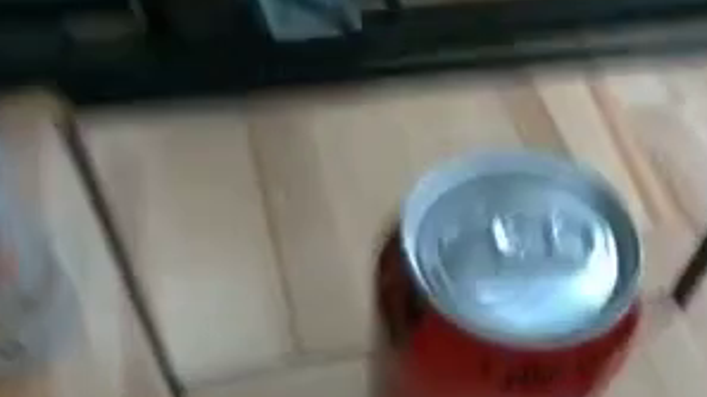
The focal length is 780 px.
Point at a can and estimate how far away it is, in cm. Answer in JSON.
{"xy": [510, 250], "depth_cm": 16.6}
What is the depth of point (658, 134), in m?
0.44
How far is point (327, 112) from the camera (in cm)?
41.6
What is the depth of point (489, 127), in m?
0.43
